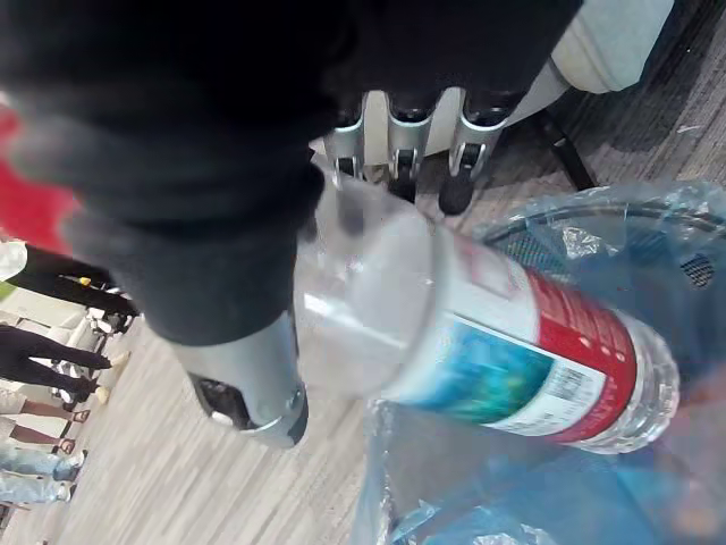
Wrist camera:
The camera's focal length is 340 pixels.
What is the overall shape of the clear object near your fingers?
Roughly cylindrical
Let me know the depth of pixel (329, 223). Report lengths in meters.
Pixel (329, 223) sits 0.080m from the camera.
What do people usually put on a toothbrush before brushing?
Toothpaste
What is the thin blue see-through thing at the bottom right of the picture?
A plastic bag
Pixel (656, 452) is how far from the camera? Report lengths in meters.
Seen from the camera, pixel (656, 452) lies at a depth of 0.136m.
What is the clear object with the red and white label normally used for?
Holding a drink
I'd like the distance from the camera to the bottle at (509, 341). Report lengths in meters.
Relative to the camera, the bottle at (509, 341) sits at a depth of 0.089m.
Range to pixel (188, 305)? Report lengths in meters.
The distance between the lens and pixel (188, 305) is 0.058m.
